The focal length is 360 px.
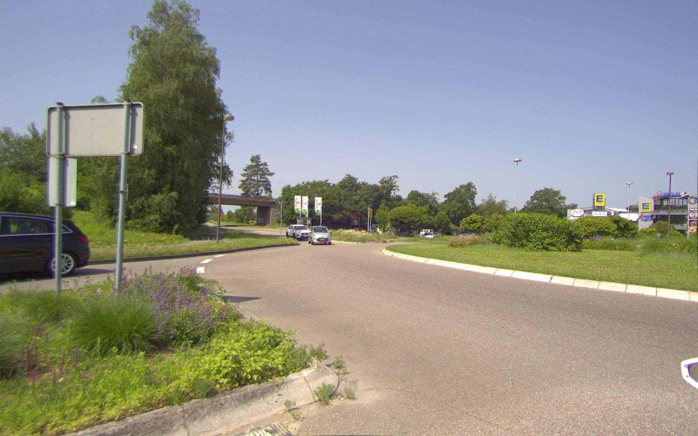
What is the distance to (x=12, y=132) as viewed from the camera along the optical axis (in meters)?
57.0

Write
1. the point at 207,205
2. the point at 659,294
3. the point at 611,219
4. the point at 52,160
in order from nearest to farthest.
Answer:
the point at 52,160
the point at 659,294
the point at 207,205
the point at 611,219

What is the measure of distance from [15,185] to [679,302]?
104ft

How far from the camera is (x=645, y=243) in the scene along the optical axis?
14043 millimetres

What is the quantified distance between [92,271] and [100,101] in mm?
5695

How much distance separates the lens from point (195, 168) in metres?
30.2

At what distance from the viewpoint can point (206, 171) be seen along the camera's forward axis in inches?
1429

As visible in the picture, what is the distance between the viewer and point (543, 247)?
16381 mm

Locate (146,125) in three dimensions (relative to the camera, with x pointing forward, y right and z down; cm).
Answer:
(2813, -1614, -720)

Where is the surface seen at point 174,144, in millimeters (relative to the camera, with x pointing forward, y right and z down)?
(28413, -14057, -5827)

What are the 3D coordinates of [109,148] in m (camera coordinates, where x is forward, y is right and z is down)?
(5.44, -3.68, -1.05)

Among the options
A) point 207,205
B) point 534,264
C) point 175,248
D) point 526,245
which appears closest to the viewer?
point 534,264

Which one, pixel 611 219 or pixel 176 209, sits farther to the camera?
pixel 611 219

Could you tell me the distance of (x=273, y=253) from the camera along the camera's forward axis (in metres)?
15.3

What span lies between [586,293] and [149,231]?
26513mm

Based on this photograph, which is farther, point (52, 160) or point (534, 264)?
point (534, 264)

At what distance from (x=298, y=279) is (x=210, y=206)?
38.9 m

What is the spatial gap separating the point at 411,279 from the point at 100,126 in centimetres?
667

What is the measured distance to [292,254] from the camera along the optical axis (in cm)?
1473

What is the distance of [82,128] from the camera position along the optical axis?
18.1 feet

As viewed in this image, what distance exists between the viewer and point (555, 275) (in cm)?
897

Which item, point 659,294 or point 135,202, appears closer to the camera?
point 659,294

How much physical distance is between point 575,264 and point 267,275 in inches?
344
